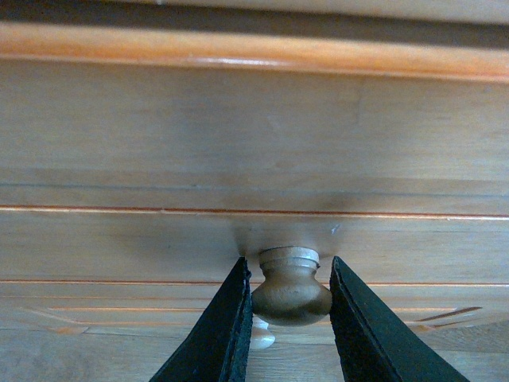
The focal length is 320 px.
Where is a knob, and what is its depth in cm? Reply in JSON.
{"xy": [290, 298], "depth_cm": 8.4}
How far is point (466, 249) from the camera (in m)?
0.089
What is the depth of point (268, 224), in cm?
7.5
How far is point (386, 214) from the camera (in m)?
0.071
